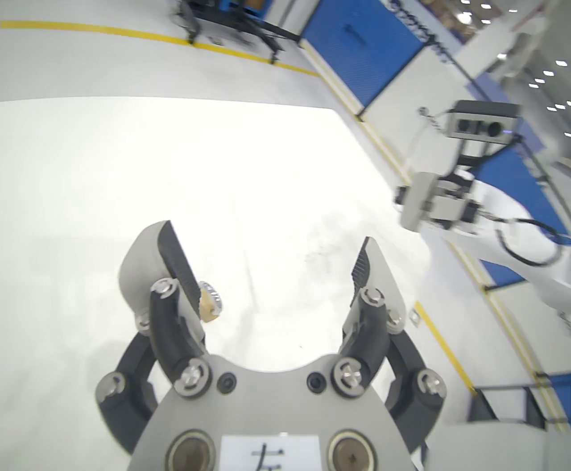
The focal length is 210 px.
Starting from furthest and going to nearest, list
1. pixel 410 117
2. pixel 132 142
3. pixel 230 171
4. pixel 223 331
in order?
pixel 410 117, pixel 230 171, pixel 132 142, pixel 223 331

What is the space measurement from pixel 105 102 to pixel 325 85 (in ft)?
11.213

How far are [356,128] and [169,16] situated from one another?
2.344m

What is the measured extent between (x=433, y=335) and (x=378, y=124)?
2723mm

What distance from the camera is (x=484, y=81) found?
2115 mm

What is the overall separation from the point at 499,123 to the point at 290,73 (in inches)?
113.38

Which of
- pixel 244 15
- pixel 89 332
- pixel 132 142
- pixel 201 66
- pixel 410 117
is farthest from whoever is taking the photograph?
pixel 410 117

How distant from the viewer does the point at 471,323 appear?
2316mm

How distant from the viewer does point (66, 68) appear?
99.3cm

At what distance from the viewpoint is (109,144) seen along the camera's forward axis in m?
0.259

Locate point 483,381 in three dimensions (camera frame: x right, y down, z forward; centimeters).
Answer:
(209.8, 148.4, 196.5)

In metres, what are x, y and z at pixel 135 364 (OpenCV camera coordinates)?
(-0.053, 0.048, 0.076)

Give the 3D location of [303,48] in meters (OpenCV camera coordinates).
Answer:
(0.389, -2.833, 3.093)

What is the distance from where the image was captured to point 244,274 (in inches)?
11.33

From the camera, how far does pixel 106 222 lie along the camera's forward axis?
223mm

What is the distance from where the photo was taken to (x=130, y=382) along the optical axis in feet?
0.228

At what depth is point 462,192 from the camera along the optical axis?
0.740ft

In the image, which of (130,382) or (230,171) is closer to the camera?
(130,382)

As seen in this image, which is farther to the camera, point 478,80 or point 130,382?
point 478,80

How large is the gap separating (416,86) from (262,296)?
340.0 centimetres

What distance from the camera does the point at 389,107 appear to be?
2.791 metres

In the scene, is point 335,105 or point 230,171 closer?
point 230,171

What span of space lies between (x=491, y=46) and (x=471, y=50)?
19.0 centimetres
